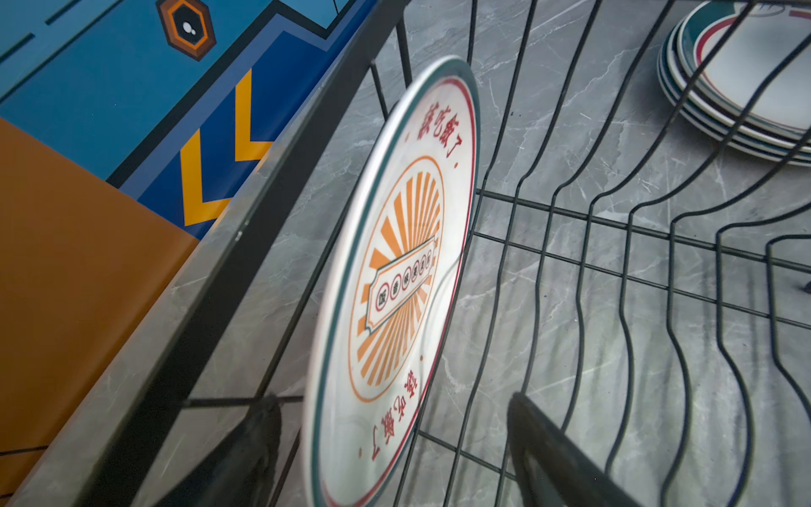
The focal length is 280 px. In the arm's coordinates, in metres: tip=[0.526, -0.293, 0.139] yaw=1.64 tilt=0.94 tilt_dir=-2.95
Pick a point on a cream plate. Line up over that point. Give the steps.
Cream plate: pixel (393, 279)
Spot straight below the gripper: (417, 407)
Error right in the picture ≈ -0.001 m
Error up in the picture ≈ 0.047 m
Picture right, in the arm's axes = (cos(yaw), sin(yaw)) = (cos(1.64), sin(1.64)) = (-0.069, 0.998)
Picture up, in the arm's axes = (-sin(yaw), cos(yaw)) = (-0.998, -0.069)
Move = error right × picture right + error up × picture up = -0.001 × (-0.069, 0.998) + 0.047 × (-0.998, -0.069) = (-0.047, -0.004) m
Goal = tip + move = (0.526, -0.293) + (-0.047, -0.004) = (0.479, -0.297) m
Length of the move = √((-0.047)² + (-0.004)²) = 0.047 m
Already lined up (within 0.02 m)? 0.047 ≥ 0.02, so no
